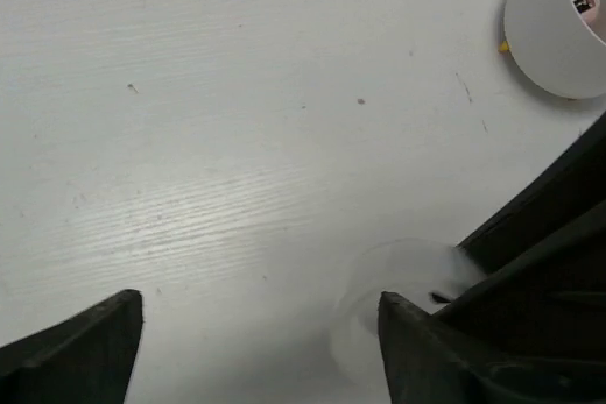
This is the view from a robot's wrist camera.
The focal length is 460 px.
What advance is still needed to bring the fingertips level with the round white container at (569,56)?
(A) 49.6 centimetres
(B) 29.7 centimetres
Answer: (B)
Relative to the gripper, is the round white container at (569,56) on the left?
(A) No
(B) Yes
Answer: (A)
